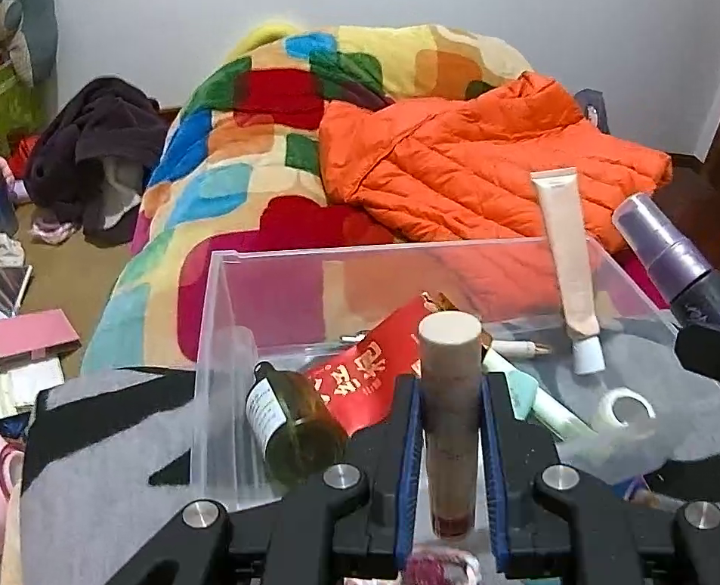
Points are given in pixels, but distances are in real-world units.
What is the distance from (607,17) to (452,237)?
168.3cm

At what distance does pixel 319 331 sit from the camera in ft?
1.00

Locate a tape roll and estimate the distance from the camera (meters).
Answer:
(628,411), 0.242 meters

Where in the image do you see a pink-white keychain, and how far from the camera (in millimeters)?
(439,570), 184 millimeters

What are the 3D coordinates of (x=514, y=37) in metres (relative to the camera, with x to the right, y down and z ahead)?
(0.560, -0.994, 1.532)

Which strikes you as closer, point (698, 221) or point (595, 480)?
point (595, 480)

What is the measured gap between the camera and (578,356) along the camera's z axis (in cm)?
28.3

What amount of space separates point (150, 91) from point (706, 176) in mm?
2688

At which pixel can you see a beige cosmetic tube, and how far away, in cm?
[448, 388], 10.9 cm

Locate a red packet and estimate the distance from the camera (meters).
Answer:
(371, 373), 0.273 meters

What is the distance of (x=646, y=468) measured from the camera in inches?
8.59

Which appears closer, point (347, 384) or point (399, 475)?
point (399, 475)

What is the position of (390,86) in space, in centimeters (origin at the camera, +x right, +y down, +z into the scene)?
(4.5, -38.1, 80.4)

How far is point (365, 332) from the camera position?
0.31m

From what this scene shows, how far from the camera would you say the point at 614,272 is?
273 millimetres

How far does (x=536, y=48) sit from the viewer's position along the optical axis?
1.57 metres

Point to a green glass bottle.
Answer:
(292,426)

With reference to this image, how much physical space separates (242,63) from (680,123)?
217.0 centimetres

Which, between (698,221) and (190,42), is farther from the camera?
(698,221)

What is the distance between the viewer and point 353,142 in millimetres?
630

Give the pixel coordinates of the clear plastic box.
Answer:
(212, 358)

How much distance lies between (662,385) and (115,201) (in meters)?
0.91

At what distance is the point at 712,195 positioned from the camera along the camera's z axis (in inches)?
71.72
